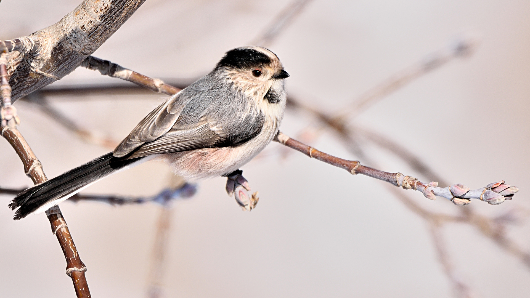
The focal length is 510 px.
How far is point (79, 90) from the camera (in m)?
0.234
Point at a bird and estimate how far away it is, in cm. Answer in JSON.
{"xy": [190, 131], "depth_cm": 21.9}
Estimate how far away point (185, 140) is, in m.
0.219
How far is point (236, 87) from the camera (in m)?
0.232
